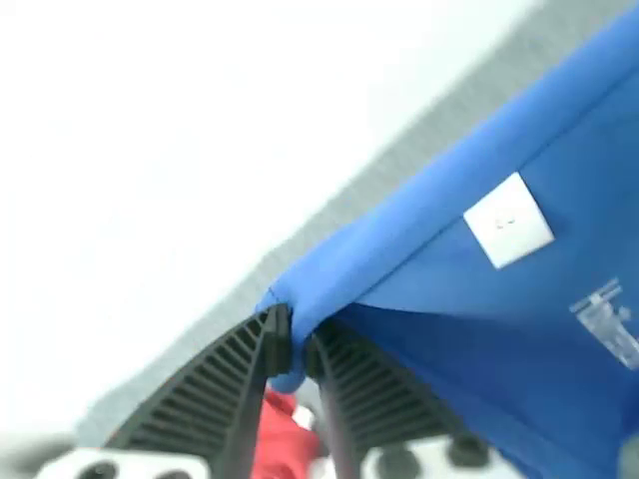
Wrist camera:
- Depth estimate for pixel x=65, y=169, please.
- about 44.2 centimeters
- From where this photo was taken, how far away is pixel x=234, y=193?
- about 52.9 centimeters
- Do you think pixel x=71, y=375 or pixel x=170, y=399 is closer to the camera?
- pixel x=170, y=399
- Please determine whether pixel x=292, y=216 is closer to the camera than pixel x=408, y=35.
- no
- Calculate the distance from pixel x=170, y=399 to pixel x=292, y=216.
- about 49.3 centimeters
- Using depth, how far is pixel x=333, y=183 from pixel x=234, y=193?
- about 12.6 centimeters
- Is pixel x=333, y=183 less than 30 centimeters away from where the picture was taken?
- no
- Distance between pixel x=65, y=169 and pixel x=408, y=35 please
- about 38.7 centimeters
